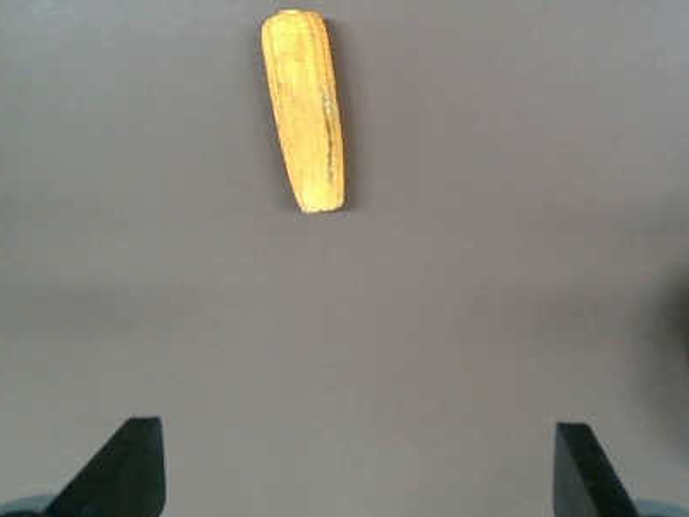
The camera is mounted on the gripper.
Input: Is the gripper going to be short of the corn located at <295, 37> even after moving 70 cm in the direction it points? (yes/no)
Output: no
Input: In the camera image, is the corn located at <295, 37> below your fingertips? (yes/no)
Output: No.
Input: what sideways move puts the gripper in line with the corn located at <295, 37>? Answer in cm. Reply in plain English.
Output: Maybe 6.9 cm to the left.
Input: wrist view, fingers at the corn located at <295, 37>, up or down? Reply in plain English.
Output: Go up.
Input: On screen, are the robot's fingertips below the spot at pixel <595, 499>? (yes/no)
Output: No.
